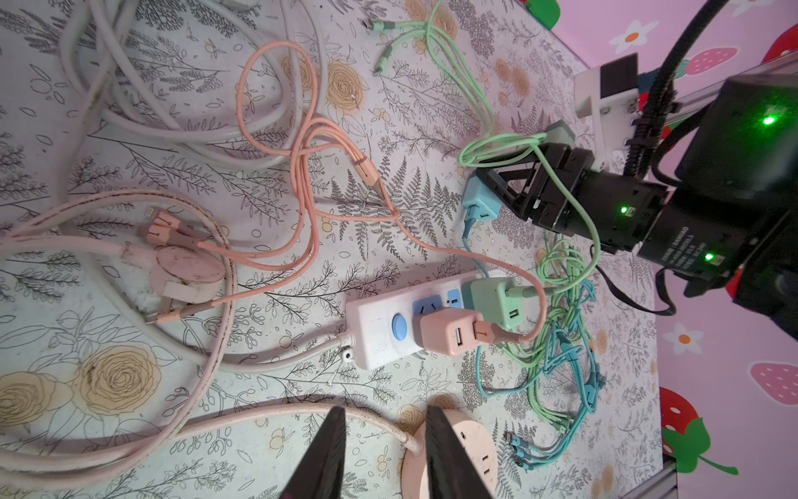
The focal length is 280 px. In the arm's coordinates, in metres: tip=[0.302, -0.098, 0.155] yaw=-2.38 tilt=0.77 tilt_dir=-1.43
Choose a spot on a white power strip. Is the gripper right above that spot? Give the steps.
White power strip: at (380, 324)
Where the gripper would land: (296, 357)
Error right in the picture ≈ 0.062 m
Error up in the picture ≈ 0.021 m
Picture right, in the arm's axes = (cos(yaw), sin(yaw)) = (cos(-2.38), sin(-2.38)) = (-0.724, -0.690)
Picture up, in the arm's axes = (-sin(yaw), cos(yaw)) = (0.690, -0.724)
Move = error right × picture right + error up × picture up = 0.062 × (-0.724, -0.690) + 0.021 × (0.690, -0.724) = (-0.030, -0.058) m
Target = tip + move = (0.302, -0.098) + (-0.030, -0.058) = (0.272, -0.156) m
Distance to move = √((-0.030)² + (-0.058)²) = 0.065 m
Lined up (within 0.02 m)? 0.065 ≥ 0.02, so no
